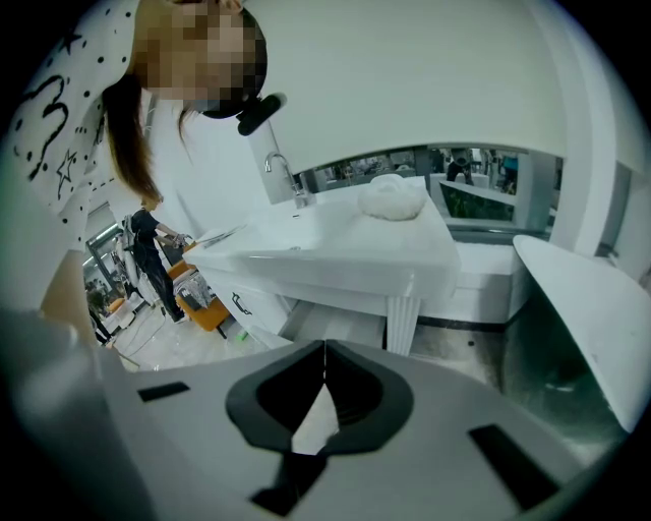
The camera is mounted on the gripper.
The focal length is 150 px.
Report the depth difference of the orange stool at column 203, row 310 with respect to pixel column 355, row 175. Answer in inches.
About -12 inches.

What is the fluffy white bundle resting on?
The white sink's countertop.

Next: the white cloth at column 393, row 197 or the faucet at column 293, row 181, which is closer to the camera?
The white cloth.

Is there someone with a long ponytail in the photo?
Yes, at the upper left.

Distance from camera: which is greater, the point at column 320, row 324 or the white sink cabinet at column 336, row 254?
The point at column 320, row 324.

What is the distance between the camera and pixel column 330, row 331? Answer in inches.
About 16 inches.

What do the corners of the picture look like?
Dark, almost black.

